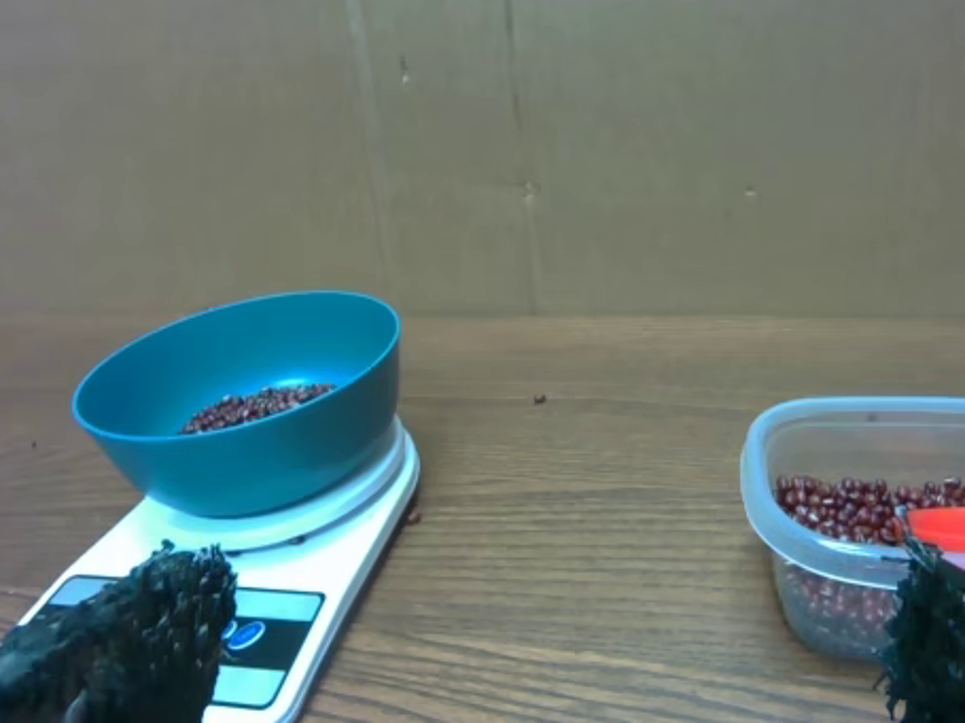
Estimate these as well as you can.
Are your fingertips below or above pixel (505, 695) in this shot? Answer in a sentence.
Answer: In the shot, the fingertips are above pixel (505, 695).
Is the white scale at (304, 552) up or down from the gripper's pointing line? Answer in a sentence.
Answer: It's down.
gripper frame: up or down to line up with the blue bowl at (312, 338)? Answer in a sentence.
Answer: It's down in the gripper's frame.
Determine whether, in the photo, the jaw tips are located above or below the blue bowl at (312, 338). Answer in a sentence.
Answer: In the photo, the jaw tips are below the blue bowl at (312, 338).
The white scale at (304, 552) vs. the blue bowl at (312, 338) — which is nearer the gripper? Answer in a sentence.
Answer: Go with the white scale.
